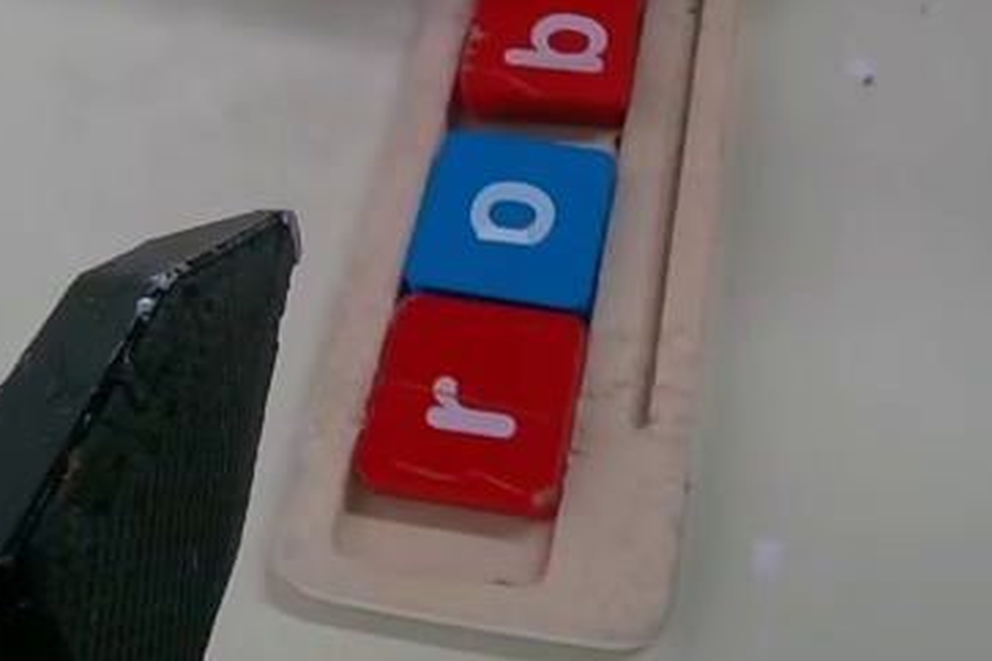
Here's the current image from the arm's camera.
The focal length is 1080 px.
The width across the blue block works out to three centimetres.
